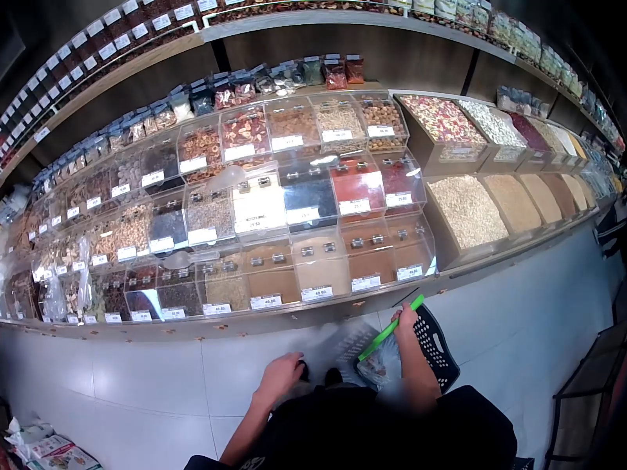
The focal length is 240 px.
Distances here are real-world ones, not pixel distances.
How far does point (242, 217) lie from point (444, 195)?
0.742 metres

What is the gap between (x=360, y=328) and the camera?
1438 millimetres

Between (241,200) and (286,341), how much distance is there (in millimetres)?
957

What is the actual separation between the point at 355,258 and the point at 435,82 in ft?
3.301

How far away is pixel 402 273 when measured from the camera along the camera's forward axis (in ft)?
2.596

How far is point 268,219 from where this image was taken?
753 mm

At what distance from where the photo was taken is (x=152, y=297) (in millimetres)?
723

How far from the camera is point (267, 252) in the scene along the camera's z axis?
823 mm

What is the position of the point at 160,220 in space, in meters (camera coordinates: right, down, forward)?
(-0.543, -0.059, 0.737)

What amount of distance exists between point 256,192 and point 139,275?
596 mm

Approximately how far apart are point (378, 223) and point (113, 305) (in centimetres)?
109.8

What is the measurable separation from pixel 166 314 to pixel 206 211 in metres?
0.401

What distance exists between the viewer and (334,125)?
81.7 cm

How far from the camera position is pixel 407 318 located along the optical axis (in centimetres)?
62.6

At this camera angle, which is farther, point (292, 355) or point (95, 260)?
point (95, 260)

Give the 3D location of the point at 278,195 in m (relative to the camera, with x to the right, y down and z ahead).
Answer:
(-0.113, -0.130, 0.775)

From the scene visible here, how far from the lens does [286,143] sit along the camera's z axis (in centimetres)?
76.3

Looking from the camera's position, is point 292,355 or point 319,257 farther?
point 319,257

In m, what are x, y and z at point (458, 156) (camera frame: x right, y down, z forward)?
(0.580, -0.312, 0.790)

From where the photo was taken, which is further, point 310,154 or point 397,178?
point 397,178

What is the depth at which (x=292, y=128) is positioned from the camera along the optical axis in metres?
0.821
